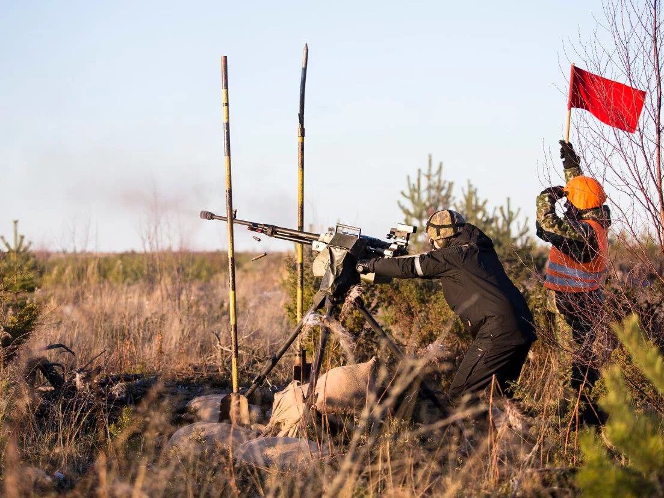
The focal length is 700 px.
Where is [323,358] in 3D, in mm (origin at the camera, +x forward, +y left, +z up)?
(7007, 85, -1103)

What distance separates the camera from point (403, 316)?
7.76 m

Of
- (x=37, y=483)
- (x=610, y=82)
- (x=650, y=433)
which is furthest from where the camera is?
(x=610, y=82)

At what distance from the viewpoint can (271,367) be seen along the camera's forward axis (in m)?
5.76

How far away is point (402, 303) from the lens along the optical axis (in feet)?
25.4

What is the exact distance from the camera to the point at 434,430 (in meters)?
5.47

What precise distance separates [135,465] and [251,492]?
869mm

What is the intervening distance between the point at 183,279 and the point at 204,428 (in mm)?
5616

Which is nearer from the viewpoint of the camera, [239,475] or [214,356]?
[239,475]

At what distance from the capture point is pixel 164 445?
5.20 metres

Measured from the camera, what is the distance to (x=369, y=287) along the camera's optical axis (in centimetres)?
773

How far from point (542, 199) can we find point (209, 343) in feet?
14.4

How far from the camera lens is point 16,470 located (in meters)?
4.04

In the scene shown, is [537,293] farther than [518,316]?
Yes

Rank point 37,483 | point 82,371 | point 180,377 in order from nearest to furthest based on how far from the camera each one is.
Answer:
point 37,483 < point 82,371 < point 180,377

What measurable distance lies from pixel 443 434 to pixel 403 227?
169 cm

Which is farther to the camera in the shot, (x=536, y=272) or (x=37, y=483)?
(x=536, y=272)

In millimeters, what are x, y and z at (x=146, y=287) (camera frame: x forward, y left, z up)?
(11492, 3069, -638)

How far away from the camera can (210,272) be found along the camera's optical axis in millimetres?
20791

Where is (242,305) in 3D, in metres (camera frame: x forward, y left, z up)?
(11.46, 1.48, -0.92)

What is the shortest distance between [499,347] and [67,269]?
26.1 feet

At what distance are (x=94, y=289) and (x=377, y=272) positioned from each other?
6.62m

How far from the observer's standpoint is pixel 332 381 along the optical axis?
5.67 metres
